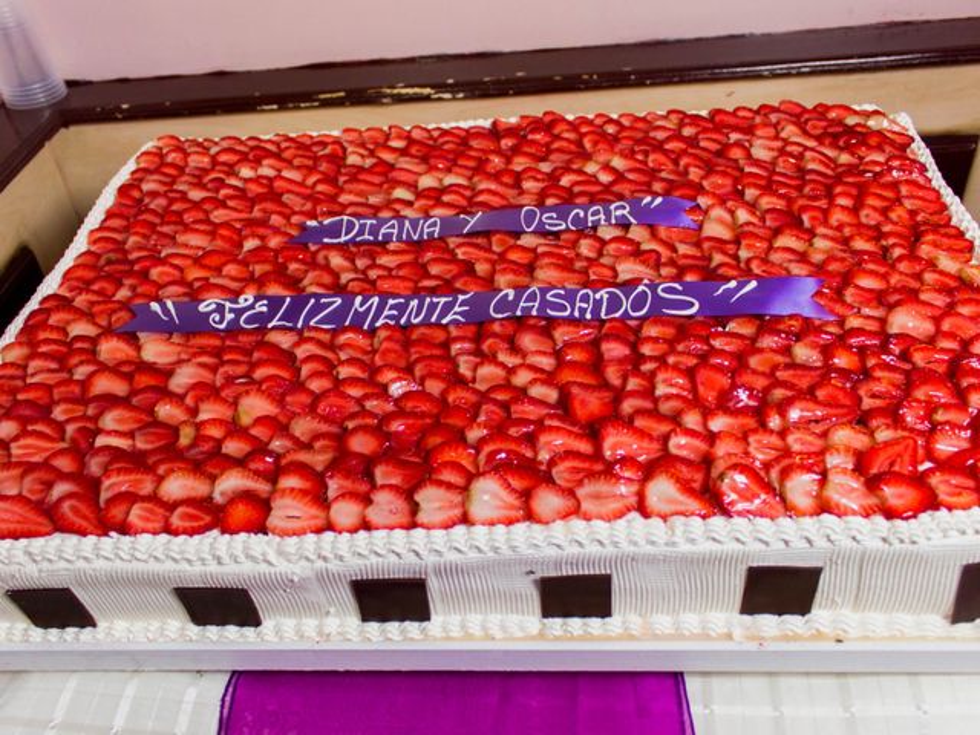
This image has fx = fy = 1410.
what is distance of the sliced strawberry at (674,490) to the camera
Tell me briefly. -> About 0.724m from the camera.
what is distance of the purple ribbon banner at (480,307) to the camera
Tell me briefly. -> About 0.856m from the camera.
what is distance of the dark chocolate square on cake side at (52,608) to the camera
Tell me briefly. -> About 0.768m from the camera.
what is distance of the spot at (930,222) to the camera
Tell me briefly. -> About 0.904m from the camera.
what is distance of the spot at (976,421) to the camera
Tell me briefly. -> About 0.753m from the camera.
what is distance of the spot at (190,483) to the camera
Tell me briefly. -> About 0.758m from the camera.
